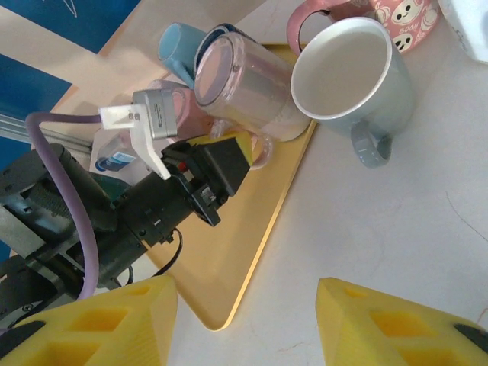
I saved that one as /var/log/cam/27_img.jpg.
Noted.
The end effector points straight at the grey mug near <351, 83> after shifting 8 centimeters to the right and 4 centimeters up.
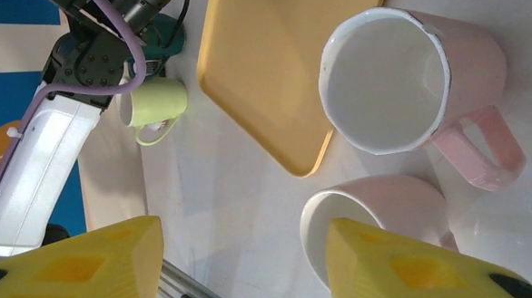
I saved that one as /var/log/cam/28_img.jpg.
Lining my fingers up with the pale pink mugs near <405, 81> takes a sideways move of 13 centimeters to the right.
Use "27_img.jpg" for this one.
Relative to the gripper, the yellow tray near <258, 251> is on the right.
